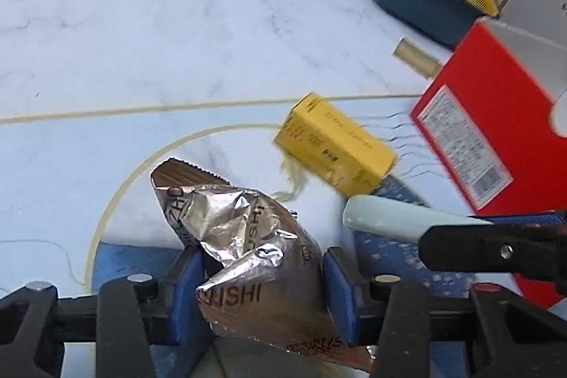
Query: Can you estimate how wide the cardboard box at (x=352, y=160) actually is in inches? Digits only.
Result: 1.6
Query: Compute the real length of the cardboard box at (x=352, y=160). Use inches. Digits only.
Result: 2.7
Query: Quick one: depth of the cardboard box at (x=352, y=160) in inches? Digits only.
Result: 10.8
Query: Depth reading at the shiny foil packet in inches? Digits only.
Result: 5.3
